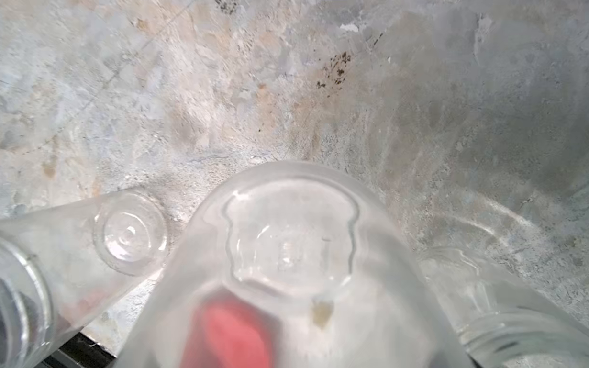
Give me the depth of point (481, 177). Report lengths in inches. Return JSON.
Answer: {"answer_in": 8.4}
Tell me the distance between the camera and point (186, 176). Report lengths in inches. Return JSON.
Answer: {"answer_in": 9.1}
quick q: point (216, 38) farther from cam than point (102, 351)? Return JSON.
Answer: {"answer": false}
Is point (374, 1) nearer the camera than point (138, 308), or is it the reverse? Return JSON.
Answer: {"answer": "point (374, 1)"}
Estimate the camera's range to point (139, 49). Report lengths in inches. Return JSON.
Answer: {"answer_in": 8.8}
Based on this photo, what's the distance between point (139, 49) and point (102, 351)? Report lengths in inches. Return JSON.
Answer: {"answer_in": 8.6}
Quick check: how far is point (481, 177) from point (186, 176)? Report lengths in inches. Return JSON.
Answer: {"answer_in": 7.9}
